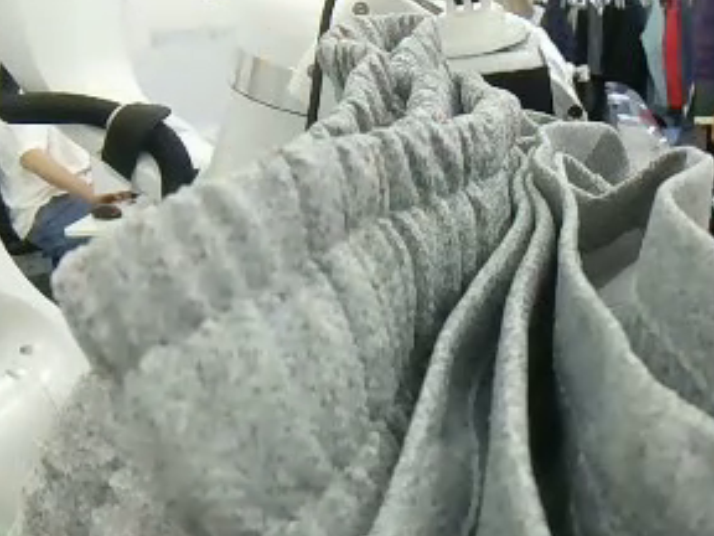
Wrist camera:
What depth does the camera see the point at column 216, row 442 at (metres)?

Looks like 0.097 m.

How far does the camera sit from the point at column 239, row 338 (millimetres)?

It's roughly 100 mm from the lens.

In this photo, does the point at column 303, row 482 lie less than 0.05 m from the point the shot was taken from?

nope

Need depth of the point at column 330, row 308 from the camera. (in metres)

I'd say 0.106 m.

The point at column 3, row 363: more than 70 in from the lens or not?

nope

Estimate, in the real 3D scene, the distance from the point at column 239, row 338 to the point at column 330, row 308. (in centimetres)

Around 1.2 cm, point to point.

